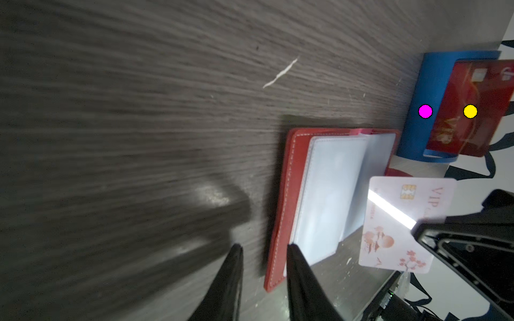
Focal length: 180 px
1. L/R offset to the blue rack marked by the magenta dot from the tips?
175 millimeters to the right or so.
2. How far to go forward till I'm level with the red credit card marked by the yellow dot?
That'd be 113 millimeters.
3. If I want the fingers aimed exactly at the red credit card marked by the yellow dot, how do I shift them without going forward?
The offset is 210 millimeters to the right and 44 millimeters up.
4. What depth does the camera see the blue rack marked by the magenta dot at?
Somewhere near 187 millimeters.
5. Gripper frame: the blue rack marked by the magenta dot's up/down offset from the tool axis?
Offset is 42 millimeters up.
